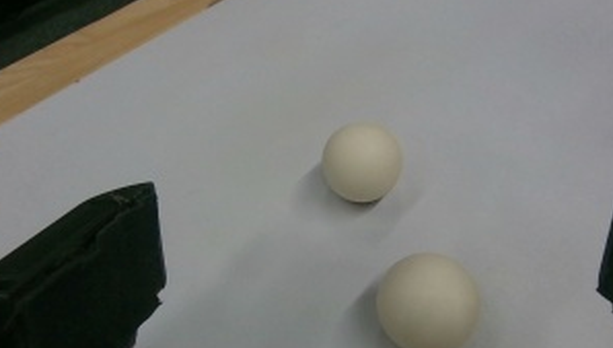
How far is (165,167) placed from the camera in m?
0.262

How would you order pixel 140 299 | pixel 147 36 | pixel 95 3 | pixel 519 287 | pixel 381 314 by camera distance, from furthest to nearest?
pixel 95 3 → pixel 147 36 → pixel 519 287 → pixel 381 314 → pixel 140 299

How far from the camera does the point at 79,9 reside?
168.1 cm

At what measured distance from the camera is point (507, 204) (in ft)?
0.729

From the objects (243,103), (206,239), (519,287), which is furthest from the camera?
(243,103)

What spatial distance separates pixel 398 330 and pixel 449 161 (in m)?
0.114

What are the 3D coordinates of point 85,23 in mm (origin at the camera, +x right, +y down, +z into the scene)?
(-762, -520, 1615)

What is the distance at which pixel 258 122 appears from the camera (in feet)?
0.916

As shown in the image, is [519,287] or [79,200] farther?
[79,200]

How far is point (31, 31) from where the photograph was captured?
1.612 m

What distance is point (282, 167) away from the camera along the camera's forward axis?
253mm

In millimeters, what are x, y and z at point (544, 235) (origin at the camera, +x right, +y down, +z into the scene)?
(116, 30, 209)

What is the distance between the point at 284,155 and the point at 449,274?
126 mm

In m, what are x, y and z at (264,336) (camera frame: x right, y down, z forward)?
(-0.018, 0.070, 0.192)

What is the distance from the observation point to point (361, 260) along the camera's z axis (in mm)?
211

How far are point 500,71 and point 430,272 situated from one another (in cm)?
18.5

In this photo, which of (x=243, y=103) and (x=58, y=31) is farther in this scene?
(x=58, y=31)

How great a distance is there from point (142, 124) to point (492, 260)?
0.219m

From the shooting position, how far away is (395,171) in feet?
0.703

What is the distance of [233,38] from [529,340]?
0.278 metres

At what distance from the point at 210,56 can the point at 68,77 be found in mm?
124

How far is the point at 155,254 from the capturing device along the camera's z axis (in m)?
0.085

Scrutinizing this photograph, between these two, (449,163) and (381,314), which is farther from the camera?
(449,163)
